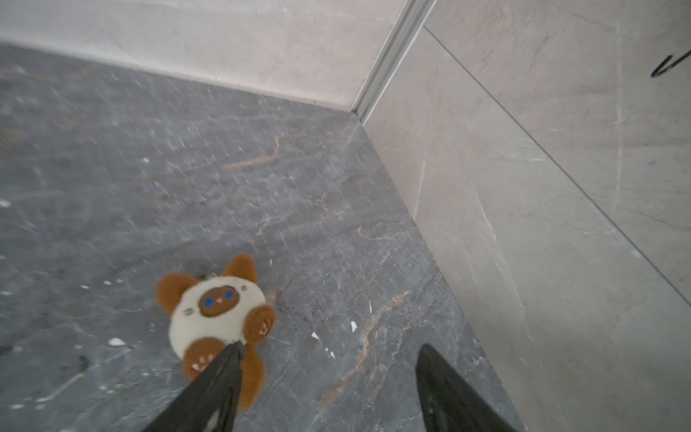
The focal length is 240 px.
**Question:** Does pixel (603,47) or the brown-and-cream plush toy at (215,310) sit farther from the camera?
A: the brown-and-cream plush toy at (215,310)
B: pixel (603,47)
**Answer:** B

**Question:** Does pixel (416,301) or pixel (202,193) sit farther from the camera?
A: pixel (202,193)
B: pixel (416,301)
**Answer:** B

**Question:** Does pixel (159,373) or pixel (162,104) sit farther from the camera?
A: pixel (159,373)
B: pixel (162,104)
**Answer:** B

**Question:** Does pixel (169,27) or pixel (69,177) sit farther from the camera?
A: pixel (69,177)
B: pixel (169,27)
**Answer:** B

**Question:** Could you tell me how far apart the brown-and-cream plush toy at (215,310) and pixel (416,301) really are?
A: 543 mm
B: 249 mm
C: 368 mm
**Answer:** B

